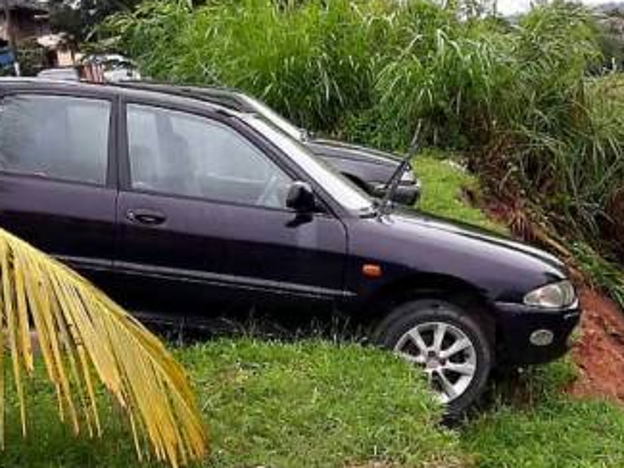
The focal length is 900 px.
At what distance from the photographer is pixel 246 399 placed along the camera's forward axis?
4239 mm

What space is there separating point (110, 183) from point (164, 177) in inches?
11.4

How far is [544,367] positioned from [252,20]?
7.14m

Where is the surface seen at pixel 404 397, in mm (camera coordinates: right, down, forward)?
(437, 779, 4279)

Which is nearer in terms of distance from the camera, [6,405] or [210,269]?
[6,405]

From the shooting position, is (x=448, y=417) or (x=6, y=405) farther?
(x=448, y=417)

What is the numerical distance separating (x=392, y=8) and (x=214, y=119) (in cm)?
751

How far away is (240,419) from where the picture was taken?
13.3 feet

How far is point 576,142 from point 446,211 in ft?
9.77

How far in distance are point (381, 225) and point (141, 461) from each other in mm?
2026

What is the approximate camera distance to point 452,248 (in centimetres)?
487

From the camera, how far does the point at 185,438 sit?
3410 millimetres

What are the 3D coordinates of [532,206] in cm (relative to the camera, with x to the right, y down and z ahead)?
(234, -29, 969)

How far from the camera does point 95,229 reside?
189 inches

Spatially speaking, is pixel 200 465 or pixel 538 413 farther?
pixel 538 413

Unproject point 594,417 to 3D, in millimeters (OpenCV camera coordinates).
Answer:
(1630, 1061, 5240)

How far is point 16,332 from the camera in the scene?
2.90 m

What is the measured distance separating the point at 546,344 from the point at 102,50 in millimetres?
12097

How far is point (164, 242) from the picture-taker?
4.81 m

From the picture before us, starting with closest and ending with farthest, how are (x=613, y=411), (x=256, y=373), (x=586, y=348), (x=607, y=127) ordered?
(x=256, y=373)
(x=613, y=411)
(x=586, y=348)
(x=607, y=127)

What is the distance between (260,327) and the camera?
4.96 m

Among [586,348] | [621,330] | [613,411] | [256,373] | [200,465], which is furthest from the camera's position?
[621,330]

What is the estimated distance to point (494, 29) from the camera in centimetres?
1140
